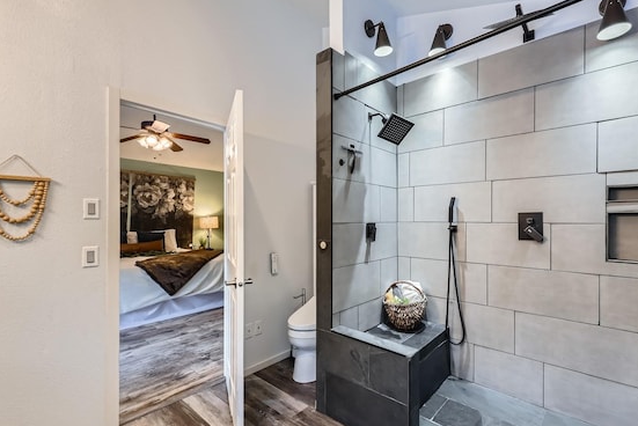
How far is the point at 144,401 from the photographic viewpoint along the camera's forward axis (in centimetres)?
209

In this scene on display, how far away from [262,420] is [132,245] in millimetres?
4351

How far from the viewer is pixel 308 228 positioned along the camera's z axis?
290cm

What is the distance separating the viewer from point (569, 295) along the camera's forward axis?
5.29ft

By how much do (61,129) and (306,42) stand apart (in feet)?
6.97

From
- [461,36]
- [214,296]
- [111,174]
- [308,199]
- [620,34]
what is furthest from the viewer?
[214,296]

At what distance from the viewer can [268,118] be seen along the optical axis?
8.47 ft

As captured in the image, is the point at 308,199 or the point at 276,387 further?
the point at 308,199

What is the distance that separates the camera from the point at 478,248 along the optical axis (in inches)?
76.6

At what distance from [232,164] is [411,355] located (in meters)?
1.53

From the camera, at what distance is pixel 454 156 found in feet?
6.76

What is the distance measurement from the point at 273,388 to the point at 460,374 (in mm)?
1336

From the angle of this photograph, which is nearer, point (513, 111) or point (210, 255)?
point (513, 111)

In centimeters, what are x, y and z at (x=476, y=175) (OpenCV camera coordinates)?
(105, -25, 196)

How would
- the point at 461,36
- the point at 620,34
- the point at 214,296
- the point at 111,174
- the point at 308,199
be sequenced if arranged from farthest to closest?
the point at 214,296
the point at 308,199
the point at 461,36
the point at 111,174
the point at 620,34

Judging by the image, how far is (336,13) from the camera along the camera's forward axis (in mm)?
2020

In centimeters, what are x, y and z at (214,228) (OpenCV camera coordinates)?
(-218, 34, 647)

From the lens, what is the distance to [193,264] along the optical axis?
4.08 metres

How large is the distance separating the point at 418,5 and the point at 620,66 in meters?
1.35

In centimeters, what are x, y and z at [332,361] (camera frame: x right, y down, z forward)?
(9, 91, 183)

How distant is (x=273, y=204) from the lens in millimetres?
2633

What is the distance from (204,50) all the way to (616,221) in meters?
2.76
